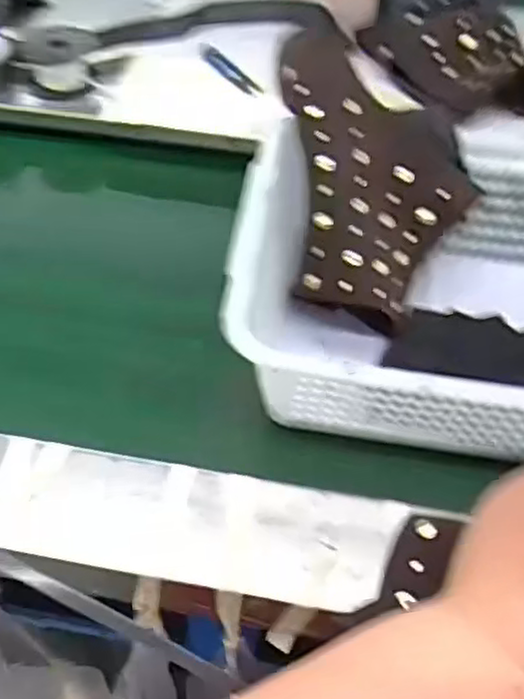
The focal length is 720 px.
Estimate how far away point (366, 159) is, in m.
0.586
